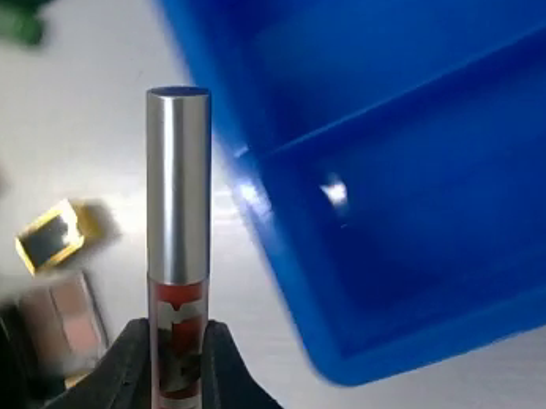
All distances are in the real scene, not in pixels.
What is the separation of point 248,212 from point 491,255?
12.5 cm

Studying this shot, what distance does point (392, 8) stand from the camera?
29.5cm

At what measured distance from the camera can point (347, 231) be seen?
0.298 meters

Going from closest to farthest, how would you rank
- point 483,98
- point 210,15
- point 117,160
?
1. point 210,15
2. point 483,98
3. point 117,160

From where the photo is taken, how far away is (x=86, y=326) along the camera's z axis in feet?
1.060

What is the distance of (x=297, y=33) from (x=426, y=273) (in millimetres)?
127

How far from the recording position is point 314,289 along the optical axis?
0.230 meters

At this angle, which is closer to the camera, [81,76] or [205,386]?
[205,386]

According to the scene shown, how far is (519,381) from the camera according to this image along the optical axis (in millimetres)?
287

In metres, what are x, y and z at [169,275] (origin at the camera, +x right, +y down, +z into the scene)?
(-0.022, 0.015, 0.128)

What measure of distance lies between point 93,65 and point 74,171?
0.056 m

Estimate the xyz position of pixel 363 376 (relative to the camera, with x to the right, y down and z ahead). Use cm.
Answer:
(3.1, 6.0, 21.6)

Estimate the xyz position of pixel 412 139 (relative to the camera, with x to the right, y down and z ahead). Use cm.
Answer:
(6.3, -2.9, 29.3)

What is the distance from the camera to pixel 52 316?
0.325 metres

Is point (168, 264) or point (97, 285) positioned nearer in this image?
point (168, 264)

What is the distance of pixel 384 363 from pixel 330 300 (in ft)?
0.145

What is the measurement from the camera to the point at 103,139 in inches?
12.71

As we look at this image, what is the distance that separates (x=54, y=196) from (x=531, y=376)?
25.2 cm

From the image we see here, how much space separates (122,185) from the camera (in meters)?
0.321

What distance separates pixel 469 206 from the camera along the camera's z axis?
0.289 m

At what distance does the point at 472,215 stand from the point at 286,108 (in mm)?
98

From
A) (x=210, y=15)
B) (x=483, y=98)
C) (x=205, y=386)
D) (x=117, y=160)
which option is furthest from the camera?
(x=117, y=160)

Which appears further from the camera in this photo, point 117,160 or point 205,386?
point 117,160
